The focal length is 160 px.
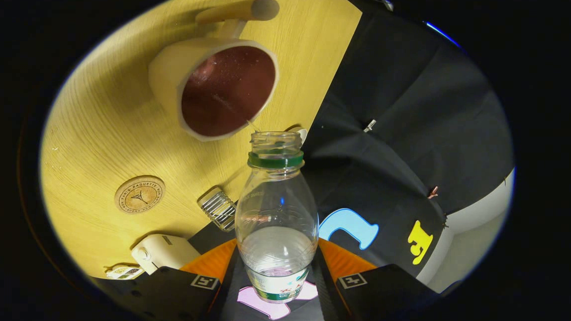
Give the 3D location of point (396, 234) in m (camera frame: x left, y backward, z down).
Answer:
(-0.621, -0.655, 0.453)

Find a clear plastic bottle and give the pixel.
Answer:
(276,209)

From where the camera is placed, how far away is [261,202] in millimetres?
92

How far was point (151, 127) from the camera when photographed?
0.506 feet

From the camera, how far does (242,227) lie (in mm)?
95

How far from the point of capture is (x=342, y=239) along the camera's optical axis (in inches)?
23.51

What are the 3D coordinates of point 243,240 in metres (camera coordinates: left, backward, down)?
(0.028, -0.094, 0.061)

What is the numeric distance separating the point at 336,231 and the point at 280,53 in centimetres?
71.7

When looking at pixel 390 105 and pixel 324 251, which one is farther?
pixel 390 105

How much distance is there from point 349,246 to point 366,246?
0.104 m

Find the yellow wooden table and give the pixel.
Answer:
(105, 124)

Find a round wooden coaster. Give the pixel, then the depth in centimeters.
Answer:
[140,195], 18.8 centimeters

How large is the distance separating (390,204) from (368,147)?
417 millimetres

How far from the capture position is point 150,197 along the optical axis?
219mm

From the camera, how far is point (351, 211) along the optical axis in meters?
0.677

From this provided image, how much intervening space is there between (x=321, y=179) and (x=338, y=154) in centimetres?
22.6

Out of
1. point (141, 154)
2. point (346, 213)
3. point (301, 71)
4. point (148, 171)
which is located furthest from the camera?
point (346, 213)

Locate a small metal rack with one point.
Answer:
(219, 207)

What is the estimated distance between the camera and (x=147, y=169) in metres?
0.186

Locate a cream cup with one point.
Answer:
(215, 85)

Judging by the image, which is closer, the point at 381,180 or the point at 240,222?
the point at 240,222

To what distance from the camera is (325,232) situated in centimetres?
60.3
